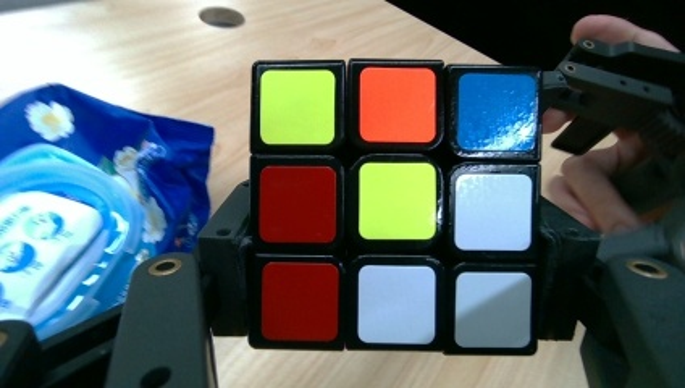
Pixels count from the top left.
the spot at (105, 236) observed depth	6.9 in
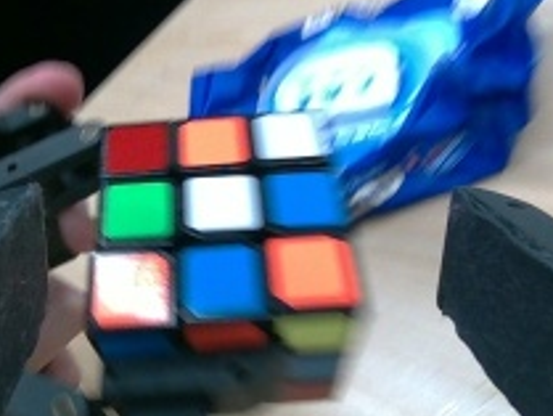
the spot at (130, 409) observed depth	4.6 in
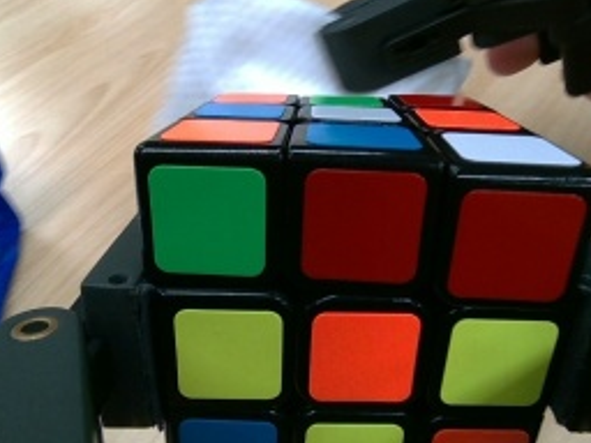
the spot at (368, 227) observed depth	2.6 in
